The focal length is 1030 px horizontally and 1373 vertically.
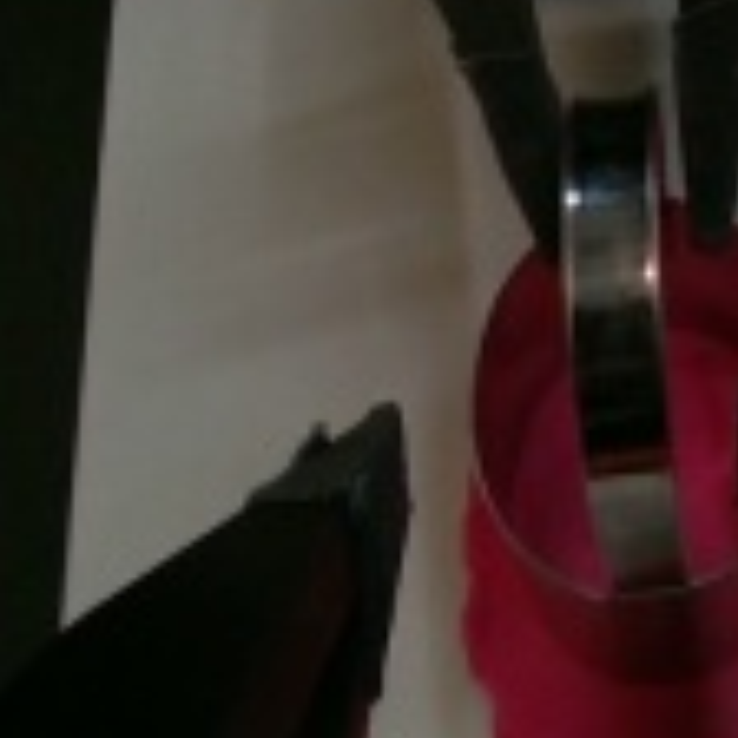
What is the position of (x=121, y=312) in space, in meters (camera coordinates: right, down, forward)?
(-0.061, -0.011, 0.269)

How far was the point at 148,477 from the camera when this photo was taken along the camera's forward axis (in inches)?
9.75

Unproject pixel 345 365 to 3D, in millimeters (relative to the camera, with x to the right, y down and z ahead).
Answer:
(-5, -1, 246)

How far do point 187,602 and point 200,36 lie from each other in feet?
0.745

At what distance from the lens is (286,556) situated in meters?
0.102

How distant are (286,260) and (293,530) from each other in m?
0.159

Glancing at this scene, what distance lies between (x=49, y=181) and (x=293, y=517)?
0.208m

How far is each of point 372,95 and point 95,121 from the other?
0.263 ft

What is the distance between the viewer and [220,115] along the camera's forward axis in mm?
288

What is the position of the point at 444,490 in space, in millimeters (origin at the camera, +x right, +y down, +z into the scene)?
(17, 20, 227)

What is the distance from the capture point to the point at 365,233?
0.260 meters

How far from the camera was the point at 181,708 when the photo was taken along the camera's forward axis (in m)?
0.081

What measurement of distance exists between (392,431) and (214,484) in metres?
0.114

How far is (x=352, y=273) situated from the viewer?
256 mm

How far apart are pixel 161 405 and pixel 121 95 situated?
0.081m

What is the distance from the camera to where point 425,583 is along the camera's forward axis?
0.220 meters

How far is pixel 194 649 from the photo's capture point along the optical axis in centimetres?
8.9

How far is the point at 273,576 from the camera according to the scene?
0.099m
